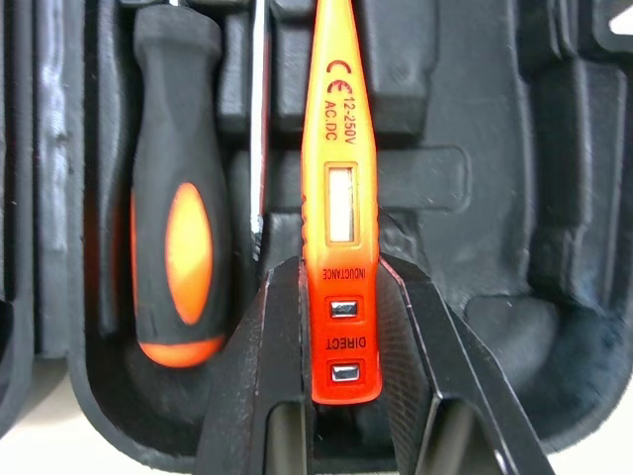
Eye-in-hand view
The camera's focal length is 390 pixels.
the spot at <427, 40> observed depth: 4.0 in
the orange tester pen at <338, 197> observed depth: 3.7 in
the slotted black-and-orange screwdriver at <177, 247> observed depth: 3.9 in
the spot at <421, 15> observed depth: 4.0 in
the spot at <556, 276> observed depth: 4.4 in
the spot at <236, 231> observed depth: 4.3 in
